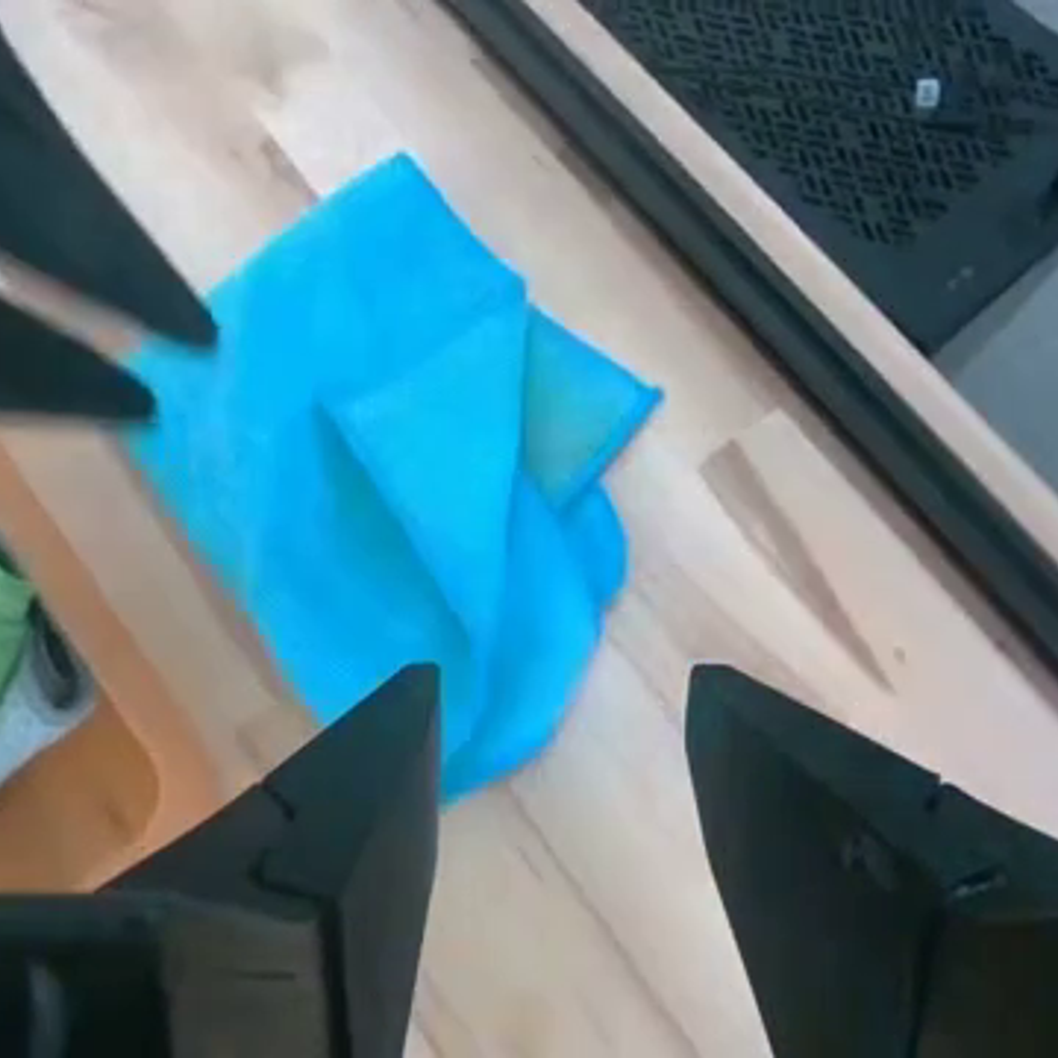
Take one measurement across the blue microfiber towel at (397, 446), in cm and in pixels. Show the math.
Physical size: about 20.0 cm
Edges: (248, 266), (582, 669)
Size in the image = sqrt((582 - 248)^2 + (669 - 266)^2) = 523 px
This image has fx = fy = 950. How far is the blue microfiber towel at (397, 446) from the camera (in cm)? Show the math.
Depth = focal length * physical size / size in the image = 950 * 20.0 / 523 = 36.3 cm
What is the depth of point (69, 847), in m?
0.35
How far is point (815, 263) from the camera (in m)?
0.36
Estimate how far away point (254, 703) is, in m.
0.36
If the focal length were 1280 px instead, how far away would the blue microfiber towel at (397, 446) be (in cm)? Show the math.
Depth = focal length * physical size / size in the image = 1280 * 20.0 / 523 = 48.9 cm
